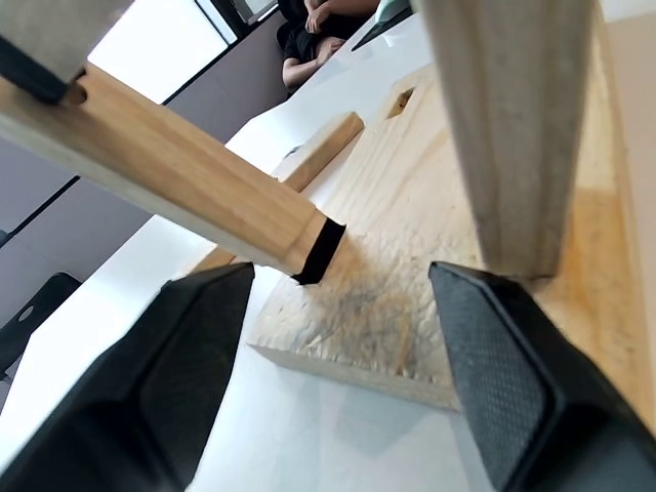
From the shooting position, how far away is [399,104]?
0.24m

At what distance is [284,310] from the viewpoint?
151 mm

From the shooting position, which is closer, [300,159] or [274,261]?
[274,261]

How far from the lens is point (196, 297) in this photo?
68mm

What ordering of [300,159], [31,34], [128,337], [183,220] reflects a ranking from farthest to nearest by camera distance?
[300,159]
[183,220]
[31,34]
[128,337]

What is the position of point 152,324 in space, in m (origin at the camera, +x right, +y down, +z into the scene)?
(-0.036, 0.013, 0.062)

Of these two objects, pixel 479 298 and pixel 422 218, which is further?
pixel 422 218

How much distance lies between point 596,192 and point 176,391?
0.12 metres

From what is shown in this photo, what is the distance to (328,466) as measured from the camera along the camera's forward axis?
0.343 feet

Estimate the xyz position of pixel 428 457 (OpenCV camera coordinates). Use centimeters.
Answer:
(2.7, 5.5, 8.8)

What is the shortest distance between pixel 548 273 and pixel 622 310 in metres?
0.02

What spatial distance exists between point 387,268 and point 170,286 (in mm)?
80

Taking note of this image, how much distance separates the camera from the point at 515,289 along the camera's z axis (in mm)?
69

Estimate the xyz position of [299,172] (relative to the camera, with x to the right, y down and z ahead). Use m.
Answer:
(-0.030, -0.079, 0.280)

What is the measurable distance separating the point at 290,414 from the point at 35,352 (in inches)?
22.53

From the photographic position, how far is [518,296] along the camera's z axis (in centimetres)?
6.7

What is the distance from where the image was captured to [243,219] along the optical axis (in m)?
0.13

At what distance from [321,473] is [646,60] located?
22.1 centimetres

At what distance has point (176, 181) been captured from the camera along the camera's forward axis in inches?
4.58

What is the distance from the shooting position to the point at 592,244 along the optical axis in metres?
0.09

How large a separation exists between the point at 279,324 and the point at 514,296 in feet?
0.34

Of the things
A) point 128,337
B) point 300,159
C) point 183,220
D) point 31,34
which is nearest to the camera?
point 128,337

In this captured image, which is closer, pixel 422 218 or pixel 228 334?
pixel 228 334
